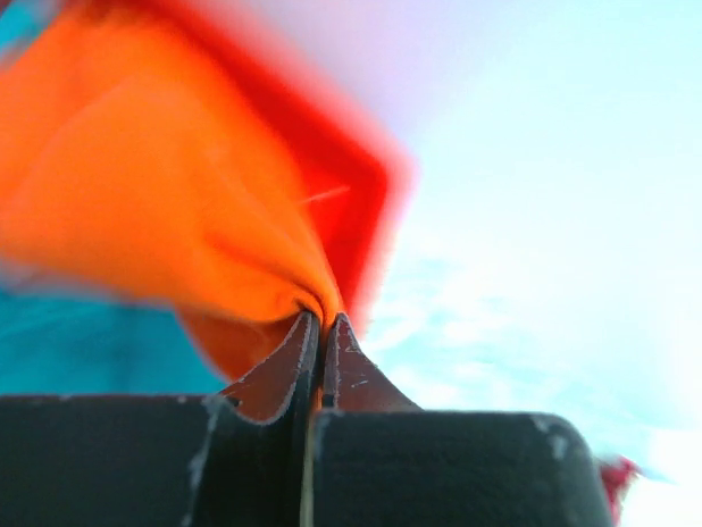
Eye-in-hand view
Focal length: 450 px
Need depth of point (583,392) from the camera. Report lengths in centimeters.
~75.7 centimeters
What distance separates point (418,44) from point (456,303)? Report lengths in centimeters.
~34.1 centimeters
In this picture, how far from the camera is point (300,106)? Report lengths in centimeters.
~33.1 centimeters
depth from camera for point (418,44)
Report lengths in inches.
~11.1 inches
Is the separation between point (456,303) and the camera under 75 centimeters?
yes
